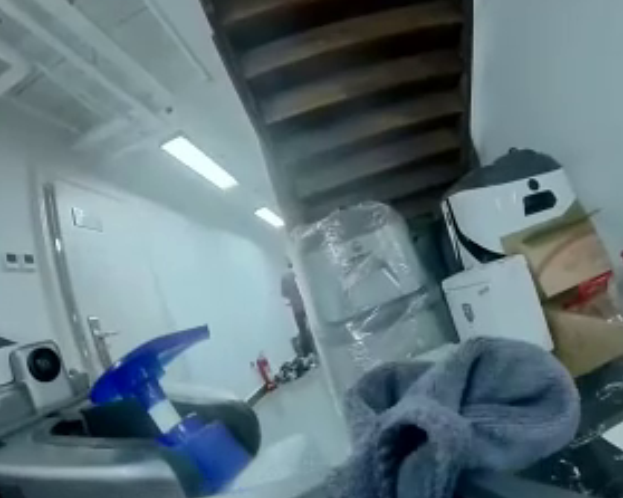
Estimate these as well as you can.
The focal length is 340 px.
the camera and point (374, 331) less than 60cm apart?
nope
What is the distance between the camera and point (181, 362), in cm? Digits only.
259.7
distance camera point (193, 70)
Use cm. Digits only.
215.1
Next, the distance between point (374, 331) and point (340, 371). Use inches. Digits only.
9.0
